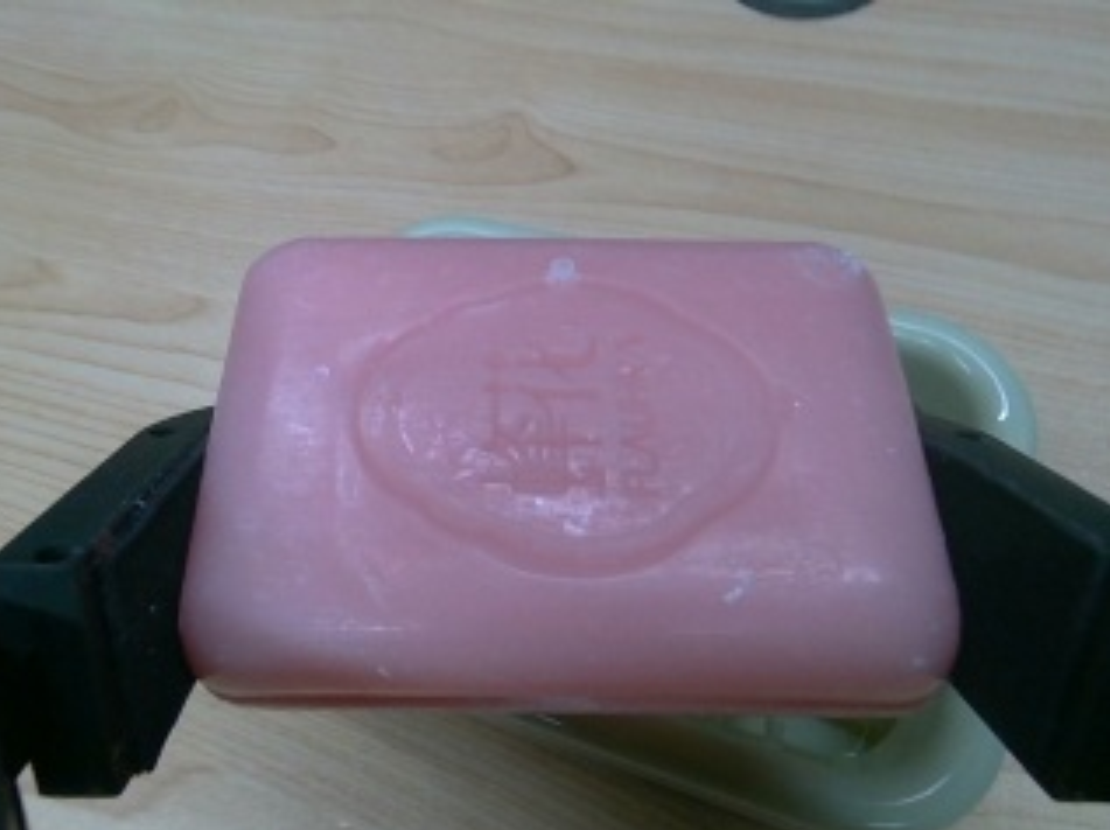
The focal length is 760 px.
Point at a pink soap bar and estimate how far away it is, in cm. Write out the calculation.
Position in the image: (569, 499)
Edges: (206, 470), (924, 480)
Size in pixels = √((924 - 206)² + (480 - 470)²) = 718 px
Physical size ≈ 7.3 cm
Distance = focal length × physical size / size in pixels = 760 × 7.3 / 718 = 7.7 cm
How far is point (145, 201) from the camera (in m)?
0.210
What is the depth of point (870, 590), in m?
0.070
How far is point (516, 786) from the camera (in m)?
0.136
